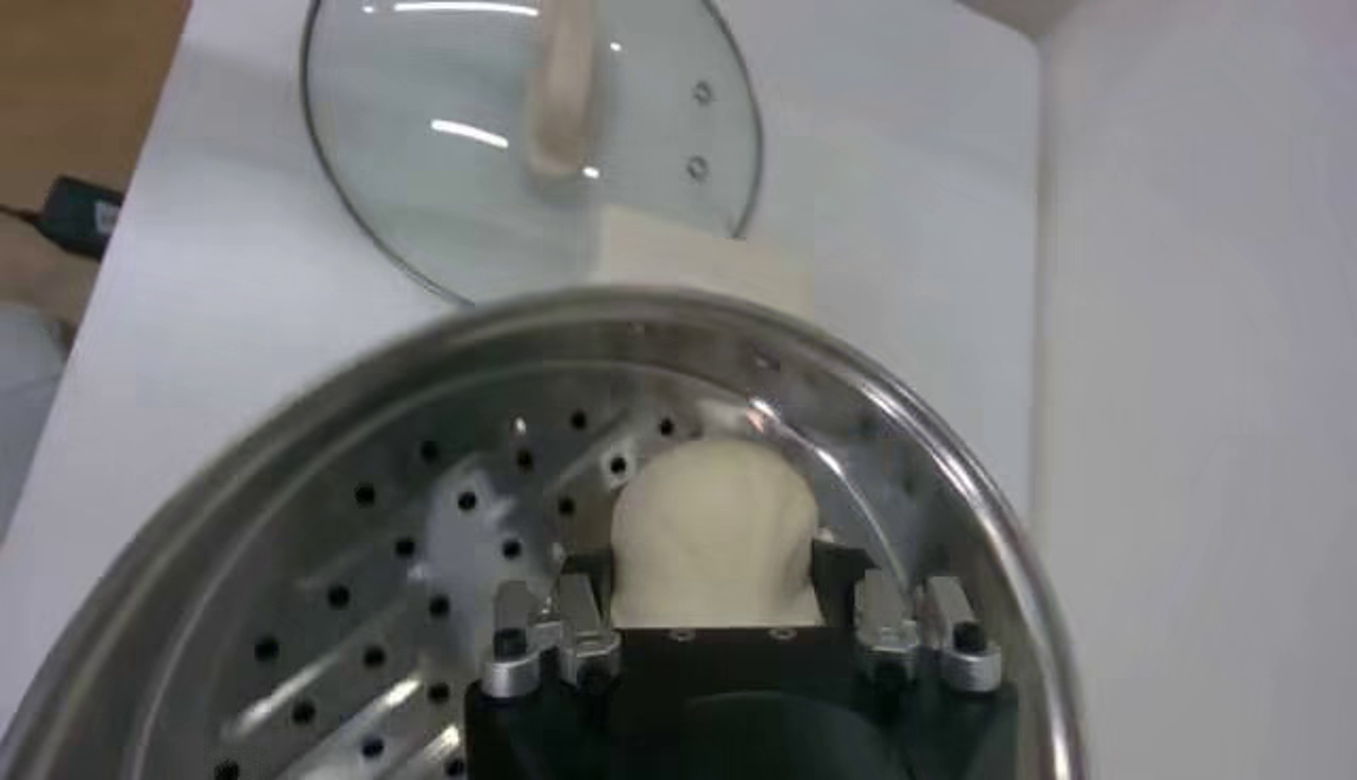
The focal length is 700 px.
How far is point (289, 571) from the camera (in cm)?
22.1
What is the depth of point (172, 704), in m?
0.20
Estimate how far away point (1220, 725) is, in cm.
38.6
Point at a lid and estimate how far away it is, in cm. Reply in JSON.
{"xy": [420, 68], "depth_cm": 41.9}
